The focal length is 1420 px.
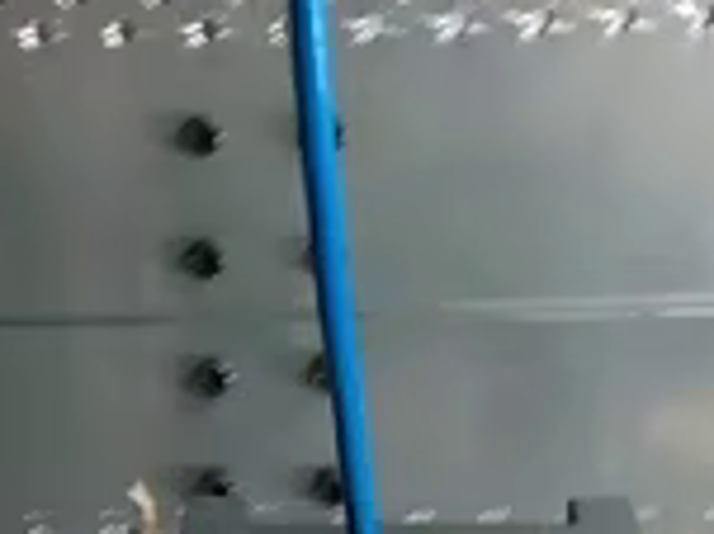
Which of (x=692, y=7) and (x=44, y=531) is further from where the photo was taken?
(x=44, y=531)

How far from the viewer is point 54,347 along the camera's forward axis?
36.3 centimetres

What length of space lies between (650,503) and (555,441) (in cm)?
3.1

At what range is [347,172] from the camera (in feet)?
1.164

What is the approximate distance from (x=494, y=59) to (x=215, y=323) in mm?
95

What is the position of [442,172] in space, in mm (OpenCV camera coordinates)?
(21, -23, 355)

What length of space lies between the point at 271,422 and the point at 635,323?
0.317 feet

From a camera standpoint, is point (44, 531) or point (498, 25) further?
point (44, 531)

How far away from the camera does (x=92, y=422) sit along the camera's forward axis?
1.202ft

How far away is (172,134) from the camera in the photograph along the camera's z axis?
354 millimetres

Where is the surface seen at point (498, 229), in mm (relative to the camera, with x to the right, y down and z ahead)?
(36, -9, 357)

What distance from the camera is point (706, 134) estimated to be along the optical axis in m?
0.353

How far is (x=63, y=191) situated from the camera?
14.03 inches

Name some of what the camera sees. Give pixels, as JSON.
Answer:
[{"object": "blue cable", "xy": [328, 186]}]

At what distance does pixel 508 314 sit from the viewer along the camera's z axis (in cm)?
36.1

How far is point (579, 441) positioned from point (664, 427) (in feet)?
0.073

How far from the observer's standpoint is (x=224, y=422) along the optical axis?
0.366 metres
